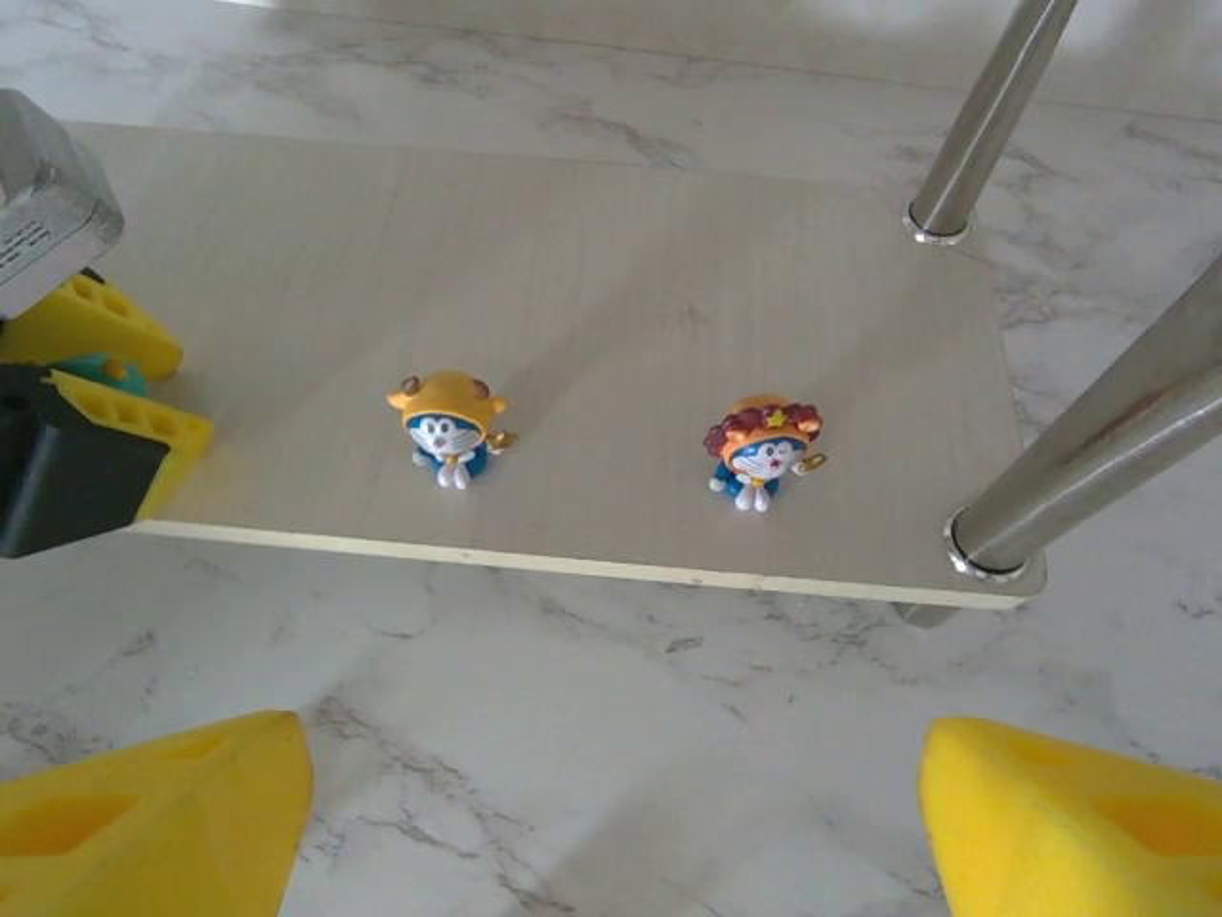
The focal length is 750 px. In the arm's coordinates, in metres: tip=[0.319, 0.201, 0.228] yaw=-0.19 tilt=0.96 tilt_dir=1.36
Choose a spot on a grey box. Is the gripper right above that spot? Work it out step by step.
Grey box: at (39, 191)
Spot straight below the gripper: (604, 853)
Gap right in the image ≈ -0.139 m
Gap up in the image ≈ 0.132 m
Image right, in the arm's axes = (cos(yaw), sin(yaw)) = (cos(-0.19), sin(-0.19)) = (0.982, -0.189)
Image up, in the arm's axes = (-sin(yaw), cos(yaw)) = (0.189, 0.982)
Move = gap right × image right + gap up × image up = -0.139 × (0.982, -0.189) + 0.132 × (0.189, 0.982) = (-0.112, 0.156) m
New position = tip + move = (0.319, 0.201) + (-0.112, 0.156) = (0.207, 0.357) m
Distance to move = √((-0.112)² + 0.156²) = 0.192 m
Lined up (within 0.02 m)? 0.192 ≥ 0.02, so no
